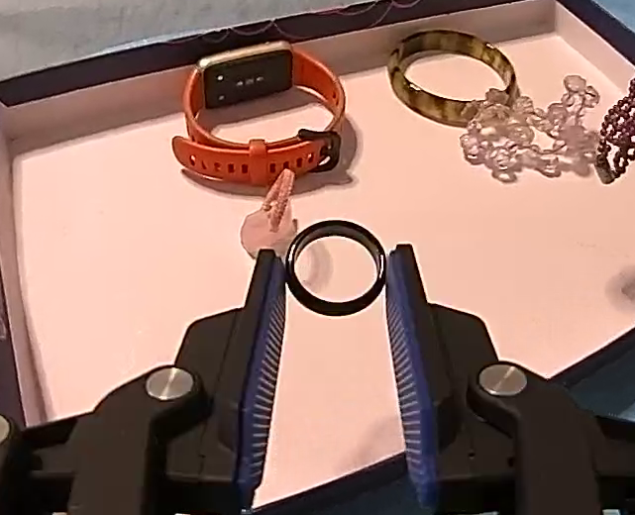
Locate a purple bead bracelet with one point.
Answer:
[633, 125]

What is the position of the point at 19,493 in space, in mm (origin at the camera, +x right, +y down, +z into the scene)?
(-39, 34, 71)

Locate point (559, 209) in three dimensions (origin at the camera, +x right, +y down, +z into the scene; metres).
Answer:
(0.096, -0.016, 0.230)

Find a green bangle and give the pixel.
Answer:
[451,76]

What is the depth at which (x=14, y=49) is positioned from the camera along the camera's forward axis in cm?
37.9

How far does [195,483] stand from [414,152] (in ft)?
0.639

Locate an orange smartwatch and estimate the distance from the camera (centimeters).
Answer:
[261,122], 25.2 centimeters

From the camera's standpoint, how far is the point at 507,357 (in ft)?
0.631

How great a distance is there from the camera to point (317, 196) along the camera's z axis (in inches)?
9.04

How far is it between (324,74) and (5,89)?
135 millimetres

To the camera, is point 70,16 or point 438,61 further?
point 70,16

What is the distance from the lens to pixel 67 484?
7.5 centimetres

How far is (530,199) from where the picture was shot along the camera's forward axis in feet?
0.766

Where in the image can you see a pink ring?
(270, 219)

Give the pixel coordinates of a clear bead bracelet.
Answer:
[523, 130]

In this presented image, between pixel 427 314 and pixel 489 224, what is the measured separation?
0.433 ft

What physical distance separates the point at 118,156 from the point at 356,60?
11.9 centimetres

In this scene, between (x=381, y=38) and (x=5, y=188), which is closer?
(x=5, y=188)

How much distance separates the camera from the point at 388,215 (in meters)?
0.226

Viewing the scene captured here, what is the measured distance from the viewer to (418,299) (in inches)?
4.20

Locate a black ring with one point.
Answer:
(335, 280)

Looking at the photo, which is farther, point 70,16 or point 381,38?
point 70,16

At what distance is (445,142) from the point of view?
251mm
